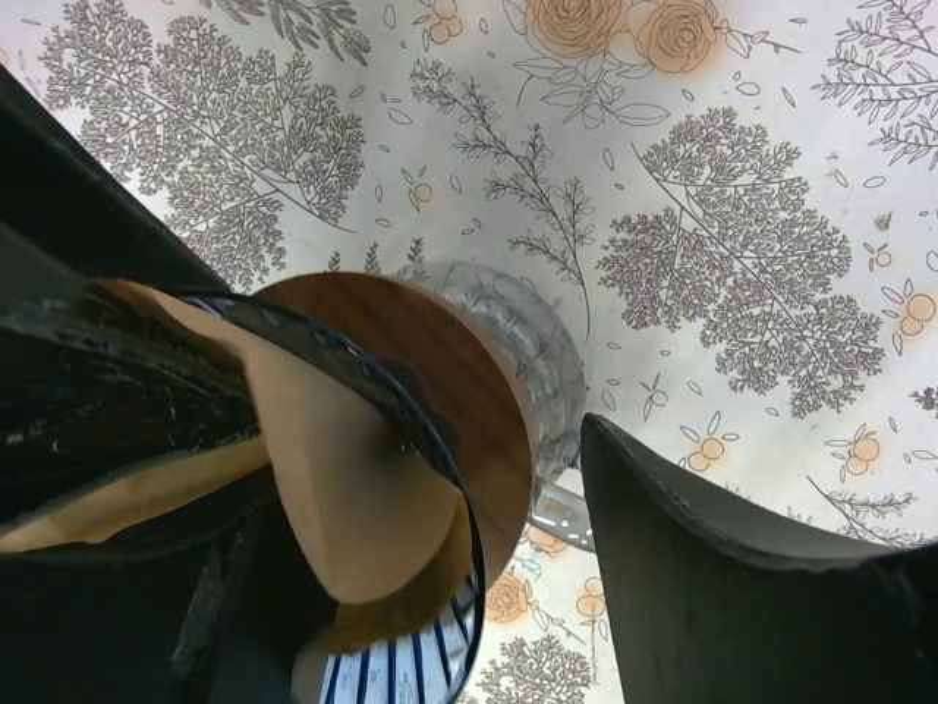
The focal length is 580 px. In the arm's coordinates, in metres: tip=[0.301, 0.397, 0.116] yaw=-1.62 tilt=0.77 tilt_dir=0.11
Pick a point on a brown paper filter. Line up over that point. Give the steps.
Brown paper filter: at (349, 453)
Spot straight below the gripper: (467, 433)
Gap right in the image ~ -0.011 m
Gap up in the image ~ 0.010 m, ignoring height (the point only appears below the landing spot because of the viewpoint)
Image right, in the arm's axes = (cos(yaw), sin(yaw)) = (cos(-1.62), sin(-1.62)) = (-0.049, -0.999)
Image up, in the arm's axes = (-sin(yaw), cos(yaw)) = (0.999, -0.049)
Move = gap right * image right + gap up * image up = -0.011 * (-0.049, -0.999) + 0.010 * (0.999, -0.049) = (0.011, 0.010) m
Target = tip + move = (0.301, 0.397) + (0.011, 0.010) = (0.312, 0.407) m
Distance to move = sqrt(0.011**2 + 0.010**2) = 0.015 m
Lined up before the move (within 0.02 m)? 0.015 < 0.02, so yes
